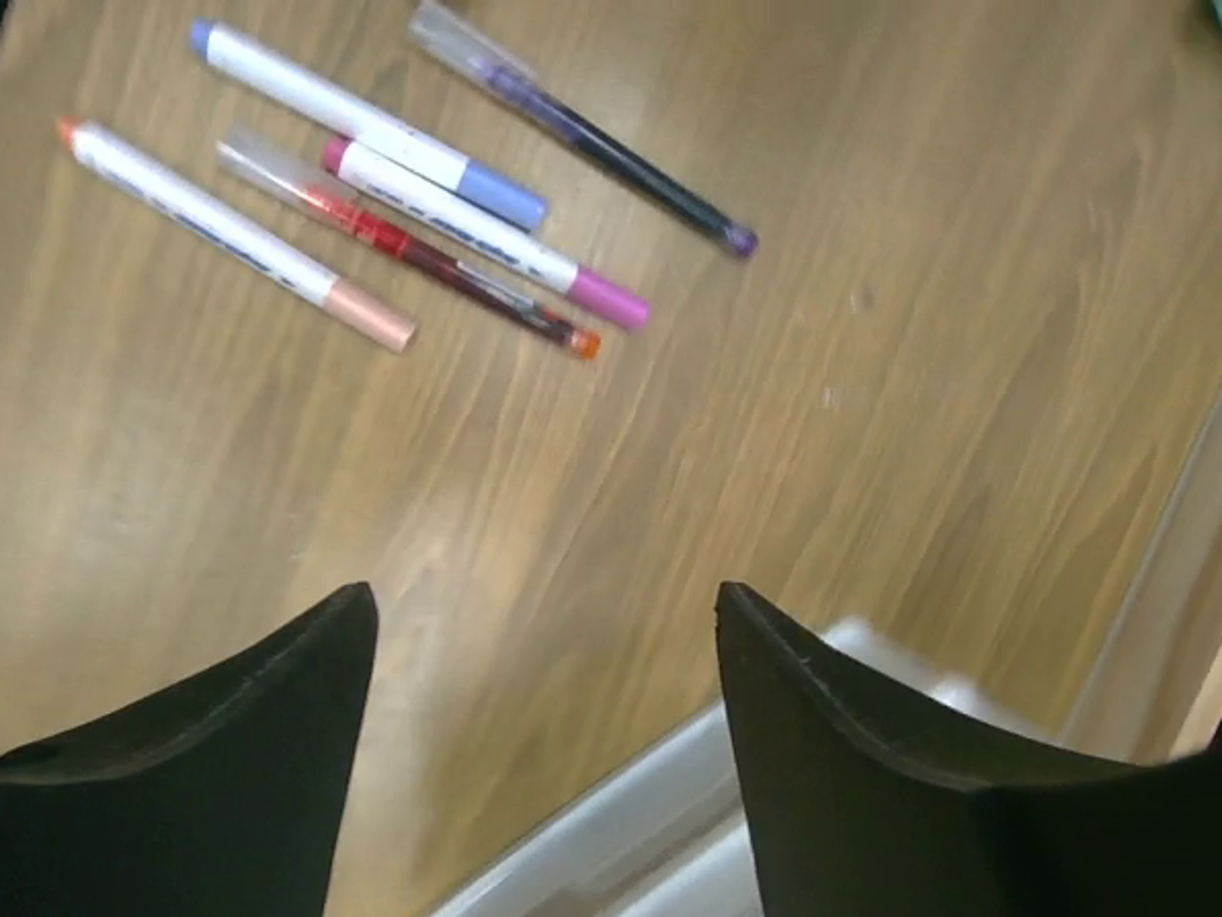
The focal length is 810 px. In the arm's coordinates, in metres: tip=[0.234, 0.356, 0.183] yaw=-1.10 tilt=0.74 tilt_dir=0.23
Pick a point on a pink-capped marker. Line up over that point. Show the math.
Pink-capped marker: at (349, 158)
Where the gripper would land: (468, 486)
Gap right in the image ~ -0.037 m
Gap up in the image ~ 0.112 m
Image right, in the arm's axes = (cos(yaw), sin(yaw)) = (cos(-1.10), sin(-1.10)) = (0.454, -0.891)
Image up, in the arm's axes = (-sin(yaw), cos(yaw)) = (0.891, 0.454)
Move = gap right * image right + gap up * image up = -0.037 * (0.454, -0.891) + 0.112 * (0.891, 0.454) = (0.083, 0.084) m
Target = tip + move = (0.234, 0.356) + (0.083, 0.084) = (0.317, 0.440) m
Length of the move = sqrt(0.083**2 + 0.084**2) = 0.118 m
Lined up before the move (within 0.02 m)? 0.118 >= 0.02, so no
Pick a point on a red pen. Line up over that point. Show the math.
Red pen: at (249, 154)
Where the gripper would land: (468, 486)
Gap right in the image ~ -0.069 m
Gap up in the image ~ 0.113 m
Image right, in the arm's axes = (cos(yaw), sin(yaw)) = (cos(-1.10), sin(-1.10)) = (0.454, -0.891)
Image up, in the arm's axes = (-sin(yaw), cos(yaw)) = (0.891, 0.454)
Move = gap right * image right + gap up * image up = -0.069 * (0.454, -0.891) + 0.113 * (0.891, 0.454) = (0.069, 0.113) m
Target = tip + move = (0.234, 0.356) + (0.069, 0.113) = (0.303, 0.469) m
Length of the move = sqrt(0.069**2 + 0.113**2) = 0.132 m
Lined up before the move (within 0.02 m)? 0.132 >= 0.02, so no
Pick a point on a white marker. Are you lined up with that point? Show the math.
White marker: at (93, 144)
Where the gripper would land: (468, 486)
Gap right in the image ~ -0.115 m
Gap up in the image ~ 0.114 m
Image right, in the arm's axes = (cos(yaw), sin(yaw)) = (cos(-1.10), sin(-1.10)) = (0.454, -0.891)
Image up, in the arm's axes = (-sin(yaw), cos(yaw)) = (0.891, 0.454)
Move = gap right * image right + gap up * image up = -0.115 * (0.454, -0.891) + 0.114 * (0.891, 0.454) = (0.049, 0.154) m
Target = tip + move = (0.234, 0.356) + (0.049, 0.154) = (0.283, 0.510) m
Length of the move = sqrt(0.049**2 + 0.154**2) = 0.162 m
Lined up (within 0.02 m)? 0.162 >= 0.02, so no
